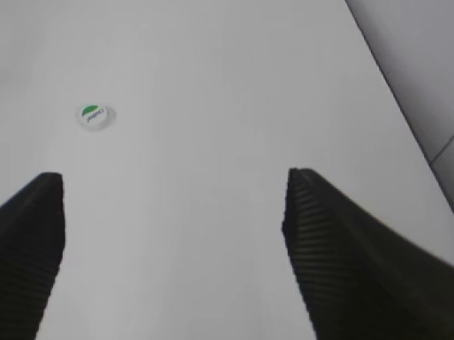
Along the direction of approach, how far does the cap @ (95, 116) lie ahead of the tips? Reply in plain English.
Counting only the direction the gripper points, the cap @ (95, 116) is ahead of the jaw tips by 32.9 centimeters.
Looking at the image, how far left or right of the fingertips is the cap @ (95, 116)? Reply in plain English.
The lateral move that lines the hand up with the cap @ (95, 116) is 8.4 centimeters left.
